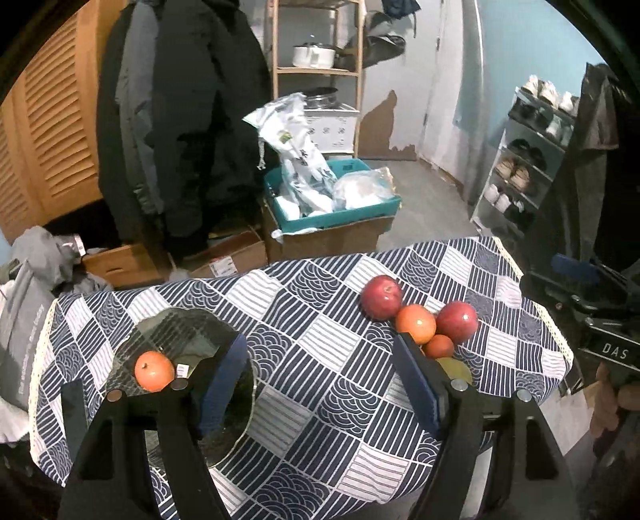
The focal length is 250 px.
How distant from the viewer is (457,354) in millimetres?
352

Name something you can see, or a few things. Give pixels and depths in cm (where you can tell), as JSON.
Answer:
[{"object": "dark glass plate", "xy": [180, 332]}, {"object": "shoe rack", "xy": [528, 160]}, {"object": "small table", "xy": [320, 304], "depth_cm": 39.6}]

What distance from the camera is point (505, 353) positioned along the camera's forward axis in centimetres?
34.2

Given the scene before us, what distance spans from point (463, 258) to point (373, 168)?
134.6cm

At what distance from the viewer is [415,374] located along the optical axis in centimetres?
8.5

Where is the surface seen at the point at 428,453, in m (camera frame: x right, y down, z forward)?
(0.143, 0.238, 0.227)

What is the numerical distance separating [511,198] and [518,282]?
0.862 metres

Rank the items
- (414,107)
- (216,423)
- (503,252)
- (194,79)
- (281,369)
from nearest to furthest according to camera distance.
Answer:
(216,423)
(281,369)
(194,79)
(503,252)
(414,107)

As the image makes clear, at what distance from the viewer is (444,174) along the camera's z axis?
5.422ft

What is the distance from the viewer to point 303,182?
62.7cm

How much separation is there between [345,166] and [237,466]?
2.849ft

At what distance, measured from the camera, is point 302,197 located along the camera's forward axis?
25.28 inches

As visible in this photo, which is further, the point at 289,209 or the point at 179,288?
the point at 289,209

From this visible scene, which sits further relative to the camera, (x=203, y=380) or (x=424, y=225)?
(x=424, y=225)

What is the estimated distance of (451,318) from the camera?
0.337 meters

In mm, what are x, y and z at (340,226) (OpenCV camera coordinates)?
(58, -114, 634)

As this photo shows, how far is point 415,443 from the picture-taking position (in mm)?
244

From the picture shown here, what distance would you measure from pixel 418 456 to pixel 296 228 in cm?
52.9
